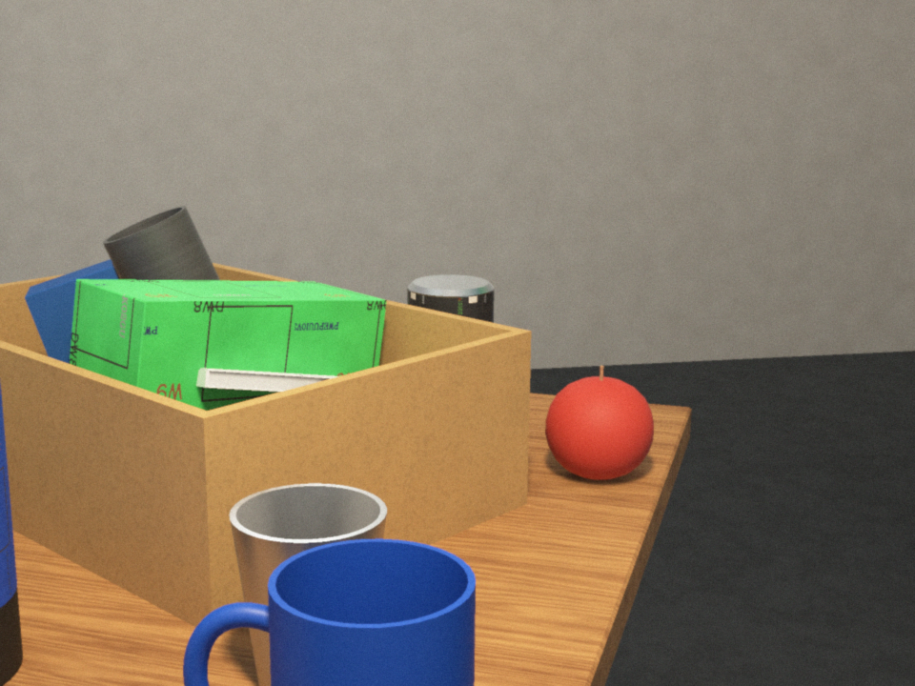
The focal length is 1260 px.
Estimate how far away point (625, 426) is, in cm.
85.9
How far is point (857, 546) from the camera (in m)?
2.364
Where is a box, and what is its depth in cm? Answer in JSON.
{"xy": [220, 332], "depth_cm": 77.5}
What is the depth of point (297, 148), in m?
3.278
